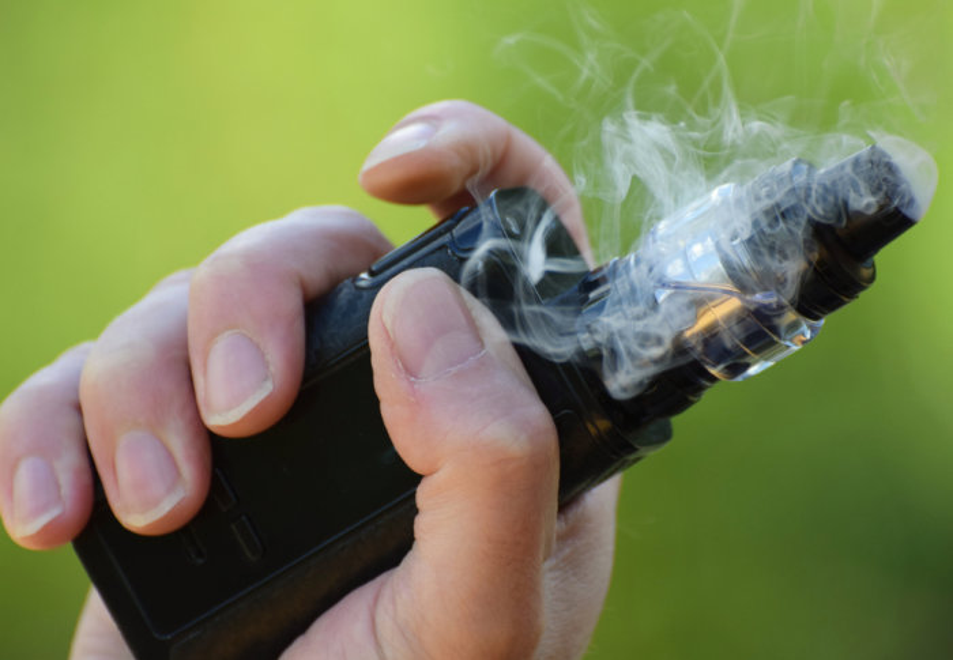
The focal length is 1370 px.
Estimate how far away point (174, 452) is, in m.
0.22
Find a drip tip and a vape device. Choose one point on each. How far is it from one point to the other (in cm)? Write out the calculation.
Drip tip: pixel (876, 195), depth ~ 17.1 cm
Vape device: pixel (572, 357), depth ~ 19.7 cm
Offset across the image ~ 4.2 cm
Depth offset = 19.7 - 17.1 = 2.6 cm
Straight-line distance = sqrt(offset across the image**2 + depth offset**2) = sqrt(4.2**2 + 2.6**2) = 4.9 cm
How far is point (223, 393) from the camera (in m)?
0.22
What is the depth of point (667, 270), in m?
0.19
